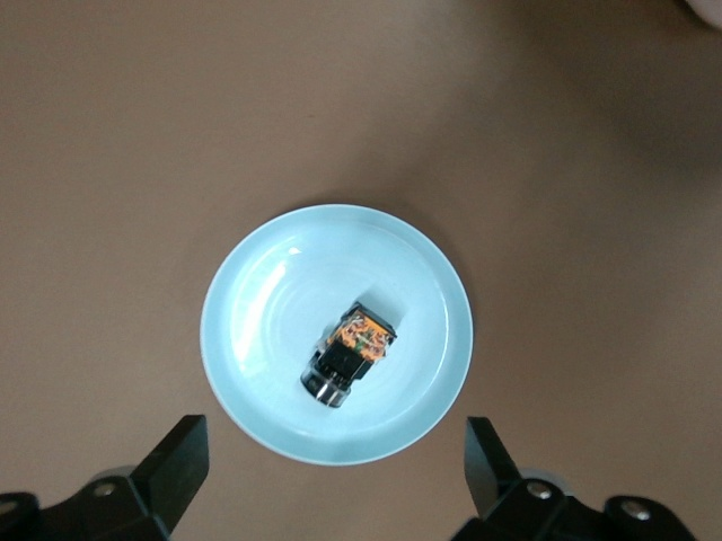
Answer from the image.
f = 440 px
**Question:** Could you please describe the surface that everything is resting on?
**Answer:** It is a plain, smooth brown surface.

**Question:** What is the depth value of the spot at (438,180)? A rough figure will do.
**Answer:** The camera is 30 cm from the spot at (438,180).

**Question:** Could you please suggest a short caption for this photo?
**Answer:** Small device on a plate

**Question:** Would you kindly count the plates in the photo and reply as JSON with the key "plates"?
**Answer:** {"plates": 1}

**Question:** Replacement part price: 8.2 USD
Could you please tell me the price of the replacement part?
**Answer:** The replacement part costs 8.2 USD.

**Question:** What distance separates the orange switch at pixel (349,356) from the spot at (75,227)? A rough figure will do.
**Answer:** About 21 cm apart.

